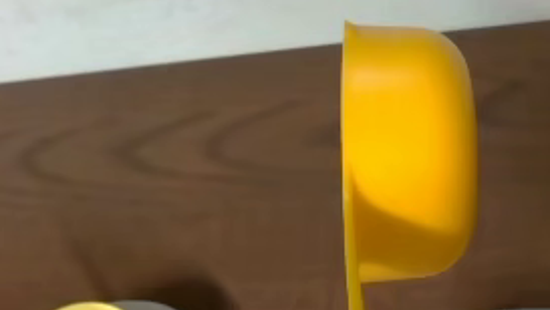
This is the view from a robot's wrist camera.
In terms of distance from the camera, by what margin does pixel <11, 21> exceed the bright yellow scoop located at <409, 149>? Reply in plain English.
The extra depth of pixel <11, 21> over the bright yellow scoop located at <409, 149> is 555 mm.
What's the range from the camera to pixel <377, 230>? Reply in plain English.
The depth at pixel <377, 230> is 110 mm.
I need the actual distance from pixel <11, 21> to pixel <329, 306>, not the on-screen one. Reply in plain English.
Between pixel <11, 21> and pixel <329, 306>, the distance is 416 mm.
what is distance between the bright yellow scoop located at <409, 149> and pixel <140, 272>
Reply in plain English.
The straight-line distance between the bright yellow scoop located at <409, 149> and pixel <140, 272> is 479 mm.
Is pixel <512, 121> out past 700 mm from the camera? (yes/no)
No
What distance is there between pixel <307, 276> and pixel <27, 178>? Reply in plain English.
The direct distance between pixel <307, 276> and pixel <27, 178> works out to 315 mm.
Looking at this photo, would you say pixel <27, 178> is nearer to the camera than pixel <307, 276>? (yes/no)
No
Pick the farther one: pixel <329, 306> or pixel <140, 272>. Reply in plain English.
In this photo, of pixel <329, 306> and pixel <140, 272>, the more distant one is pixel <140, 272>.
